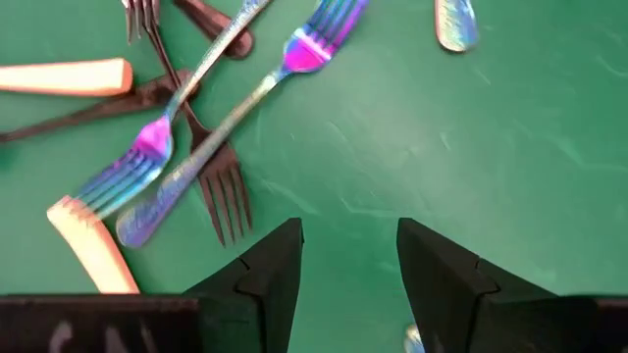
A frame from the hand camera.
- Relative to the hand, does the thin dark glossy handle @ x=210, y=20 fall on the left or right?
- Looks like left.
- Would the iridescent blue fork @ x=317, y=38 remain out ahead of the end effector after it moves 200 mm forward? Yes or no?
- No.
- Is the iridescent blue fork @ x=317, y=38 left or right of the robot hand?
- Left.
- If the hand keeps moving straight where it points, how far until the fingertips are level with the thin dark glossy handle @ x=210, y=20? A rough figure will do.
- About 12 cm along the axis.
